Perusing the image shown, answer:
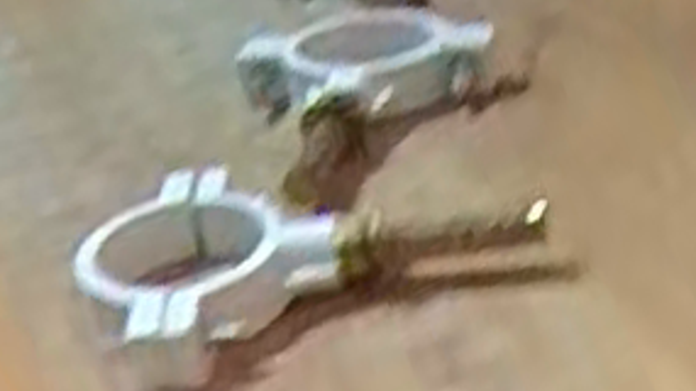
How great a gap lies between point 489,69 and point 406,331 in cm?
15.8

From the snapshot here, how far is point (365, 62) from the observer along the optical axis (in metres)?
0.520

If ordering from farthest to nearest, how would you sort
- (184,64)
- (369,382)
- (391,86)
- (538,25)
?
(184,64) > (538,25) > (391,86) > (369,382)

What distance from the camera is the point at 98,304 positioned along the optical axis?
40.9 centimetres

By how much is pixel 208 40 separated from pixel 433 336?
26.8cm

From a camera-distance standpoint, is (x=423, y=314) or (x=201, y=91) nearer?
(x=423, y=314)

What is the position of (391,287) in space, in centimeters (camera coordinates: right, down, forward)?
(1.2, 2.5, 42.3)

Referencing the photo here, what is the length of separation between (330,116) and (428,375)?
0.135 meters

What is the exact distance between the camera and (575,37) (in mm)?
562

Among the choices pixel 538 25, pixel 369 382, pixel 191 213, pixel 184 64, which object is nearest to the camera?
pixel 369 382

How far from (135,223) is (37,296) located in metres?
0.037

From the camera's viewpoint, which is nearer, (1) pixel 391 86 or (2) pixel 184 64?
(1) pixel 391 86

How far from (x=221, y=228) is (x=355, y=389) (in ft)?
0.275

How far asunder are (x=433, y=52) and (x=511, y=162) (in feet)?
0.213

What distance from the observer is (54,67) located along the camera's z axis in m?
0.604

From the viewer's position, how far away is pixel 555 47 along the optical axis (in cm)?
55.4

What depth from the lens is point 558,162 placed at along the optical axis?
470 millimetres

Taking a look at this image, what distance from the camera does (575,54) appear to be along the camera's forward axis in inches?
21.39

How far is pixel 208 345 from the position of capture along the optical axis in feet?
1.306

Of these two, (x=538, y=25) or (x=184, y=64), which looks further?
(x=184, y=64)

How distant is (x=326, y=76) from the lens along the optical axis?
51.4cm

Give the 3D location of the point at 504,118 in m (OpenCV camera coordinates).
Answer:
(0.051, -0.025, 0.511)

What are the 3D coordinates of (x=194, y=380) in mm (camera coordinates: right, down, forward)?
(-39, 47, 398)
